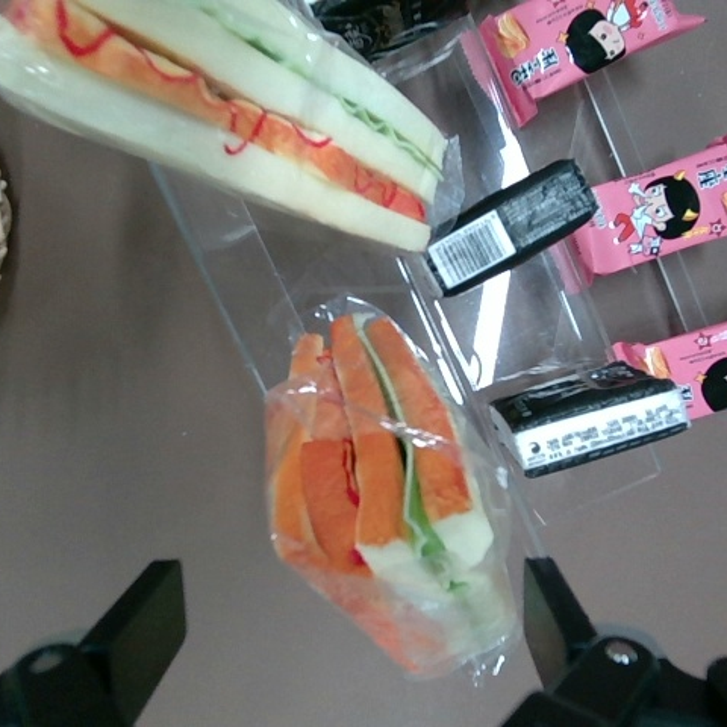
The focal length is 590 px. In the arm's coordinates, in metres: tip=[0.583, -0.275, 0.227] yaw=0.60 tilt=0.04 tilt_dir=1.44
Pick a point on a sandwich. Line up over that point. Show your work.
Sandwich: pixel (380, 521)
Going straight down, the gripper lands at: (359, 564)
Gap right in the picture: about 0.006 m
Gap up in the picture: about 0.018 m
Picture right, in the arm's axes = (cos(yaw), sin(yaw)) = (cos(0.60), sin(0.60)) = (0.825, 0.565)
Picture up, in the arm's axes = (-sin(yaw), cos(yaw)) = (-0.565, 0.825)
Move = gap right * picture right + gap up * picture up = 0.006 * (0.825, 0.565) + 0.018 * (-0.565, 0.825) = (-0.005, 0.018) m
New position = tip + move = (0.583, -0.275) + (-0.005, 0.018) = (0.578, -0.257) m
Distance to move = sqrt((-0.005)^2 + 0.018^2) = 0.019 m
Lined up already (within 0.02 m)? 0.019 < 0.02, so yes
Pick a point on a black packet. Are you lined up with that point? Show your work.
Black packet: pixel (576, 420)
Going straight down, the gripper lands at: (359, 564)
Gap right in the picture: about 0.089 m
Gap up in the picture: about 0.018 m
Picture right, in the arm's axes = (cos(yaw), sin(yaw)) = (cos(0.60), sin(0.60)) = (0.825, 0.565)
Picture up, in the arm's axes = (-sin(yaw), cos(yaw)) = (-0.565, 0.825)
Move = gap right * picture right + gap up * picture up = 0.089 * (0.825, 0.565) + 0.018 * (-0.565, 0.825) = (0.063, 0.065) m
New position = tip + move = (0.583, -0.275) + (0.063, 0.065) = (0.646, -0.210) m
Distance to move = sqrt(0.063^2 + 0.065^2) = 0.091 m
Lined up (within 0.02 m)? 0.091 >= 0.02, so no
